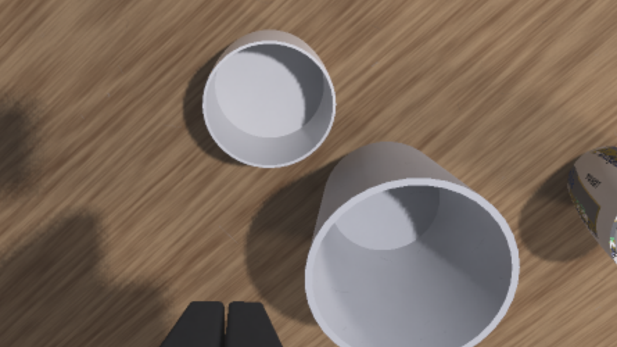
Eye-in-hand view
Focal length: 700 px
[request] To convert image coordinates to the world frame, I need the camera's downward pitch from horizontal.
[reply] 67 degrees
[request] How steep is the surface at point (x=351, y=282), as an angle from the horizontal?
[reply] 80 degrees
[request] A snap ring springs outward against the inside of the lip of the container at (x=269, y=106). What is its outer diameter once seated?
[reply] 5.6 centimeters
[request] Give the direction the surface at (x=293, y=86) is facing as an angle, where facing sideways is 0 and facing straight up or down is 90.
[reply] 90 degrees
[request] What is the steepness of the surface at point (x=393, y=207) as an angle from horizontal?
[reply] 0 degrees
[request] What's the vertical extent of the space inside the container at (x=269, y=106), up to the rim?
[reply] 3.1 centimeters
